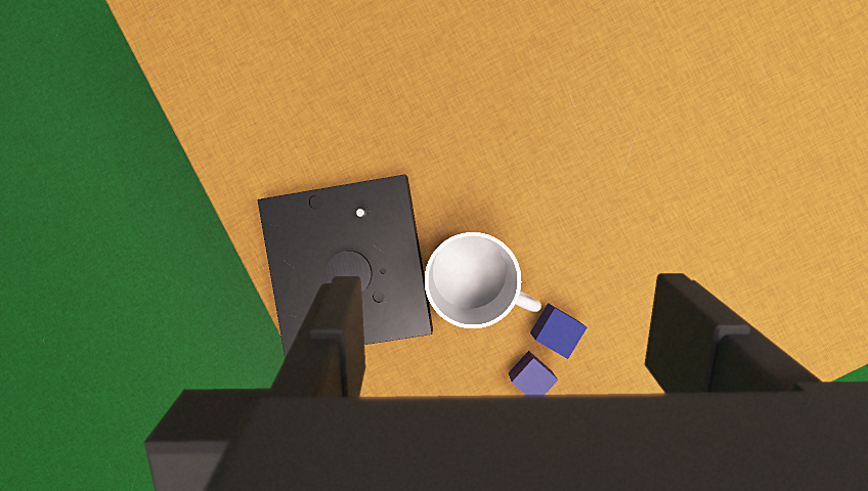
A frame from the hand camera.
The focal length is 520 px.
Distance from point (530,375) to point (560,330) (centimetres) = 5.2
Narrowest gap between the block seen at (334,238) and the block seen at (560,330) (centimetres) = 9.8
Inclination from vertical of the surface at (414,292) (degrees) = 90
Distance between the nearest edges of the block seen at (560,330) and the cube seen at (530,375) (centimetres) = 1.6
